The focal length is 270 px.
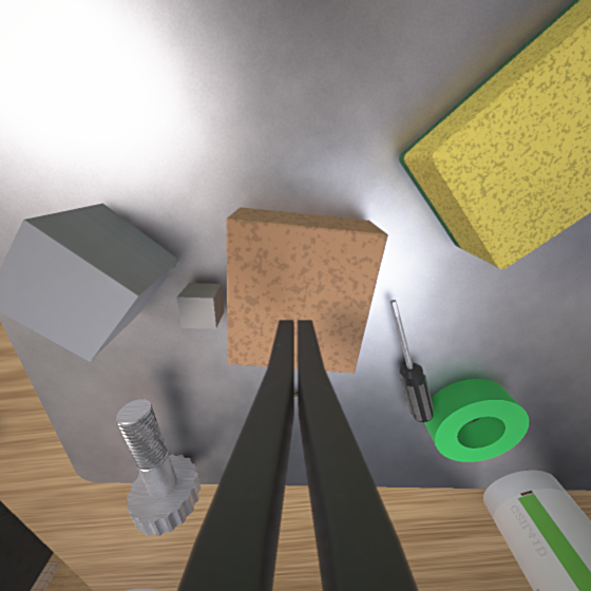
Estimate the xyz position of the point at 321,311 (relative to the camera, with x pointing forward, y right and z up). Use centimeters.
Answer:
(13.0, 1.2, -0.8)

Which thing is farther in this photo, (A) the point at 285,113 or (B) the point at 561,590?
(B) the point at 561,590

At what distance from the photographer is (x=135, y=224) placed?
0.476ft

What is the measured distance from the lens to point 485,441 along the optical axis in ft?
0.647

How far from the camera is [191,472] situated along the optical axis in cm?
21.2

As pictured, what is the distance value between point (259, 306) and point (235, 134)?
8.1 cm

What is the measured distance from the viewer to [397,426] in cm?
21.3

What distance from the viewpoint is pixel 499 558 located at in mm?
309

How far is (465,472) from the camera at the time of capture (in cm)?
23.8

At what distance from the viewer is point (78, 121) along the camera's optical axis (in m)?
0.125

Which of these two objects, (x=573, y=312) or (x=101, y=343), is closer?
(x=101, y=343)

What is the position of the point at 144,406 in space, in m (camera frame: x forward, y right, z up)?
(0.173, -0.096, -0.070)

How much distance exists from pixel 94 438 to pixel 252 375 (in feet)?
0.473

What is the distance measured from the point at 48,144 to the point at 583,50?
0.210 metres

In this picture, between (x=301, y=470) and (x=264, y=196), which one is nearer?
(x=264, y=196)

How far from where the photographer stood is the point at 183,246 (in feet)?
0.493

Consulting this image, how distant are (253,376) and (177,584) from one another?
13.58 inches
